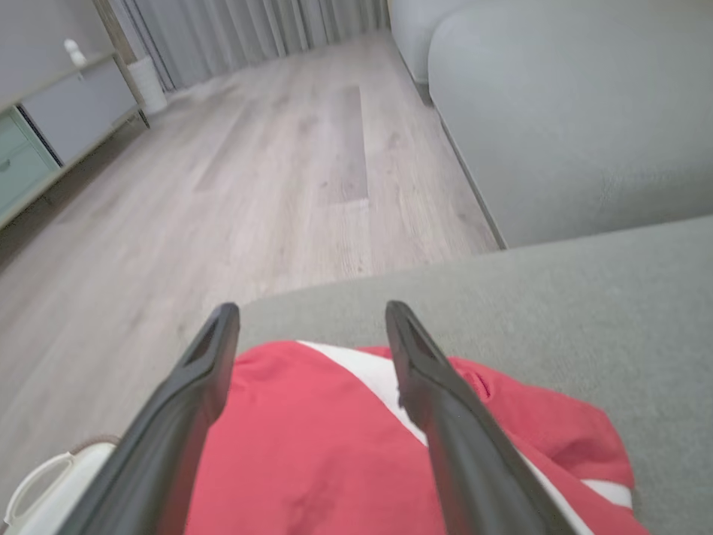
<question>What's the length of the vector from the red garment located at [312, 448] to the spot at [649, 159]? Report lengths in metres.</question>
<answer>Around 0.518 m</answer>
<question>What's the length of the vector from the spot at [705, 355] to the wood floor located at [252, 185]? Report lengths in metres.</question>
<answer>Around 1.367 m</answer>
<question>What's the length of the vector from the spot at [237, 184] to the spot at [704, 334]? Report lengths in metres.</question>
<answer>Around 1.427 m</answer>
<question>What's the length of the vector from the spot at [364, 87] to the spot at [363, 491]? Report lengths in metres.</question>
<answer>Around 2.095 m</answer>
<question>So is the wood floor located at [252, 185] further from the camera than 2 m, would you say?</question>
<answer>Nope</answer>
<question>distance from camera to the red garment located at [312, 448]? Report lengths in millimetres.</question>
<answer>Around 154 mm</answer>
